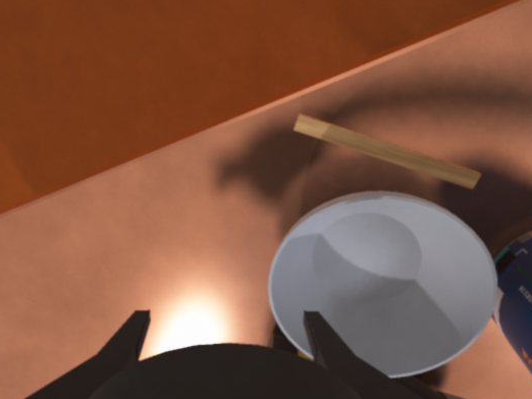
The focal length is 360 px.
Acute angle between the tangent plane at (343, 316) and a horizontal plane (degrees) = 41
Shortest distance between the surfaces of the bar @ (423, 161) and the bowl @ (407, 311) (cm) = 1.7
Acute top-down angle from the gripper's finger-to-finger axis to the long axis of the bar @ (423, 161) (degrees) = 16
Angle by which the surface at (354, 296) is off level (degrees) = 1
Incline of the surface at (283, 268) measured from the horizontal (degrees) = 56
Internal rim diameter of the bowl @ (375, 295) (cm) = 10.0
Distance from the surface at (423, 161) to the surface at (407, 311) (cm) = 8.6
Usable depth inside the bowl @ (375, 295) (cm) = 3.1
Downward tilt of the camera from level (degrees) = 66
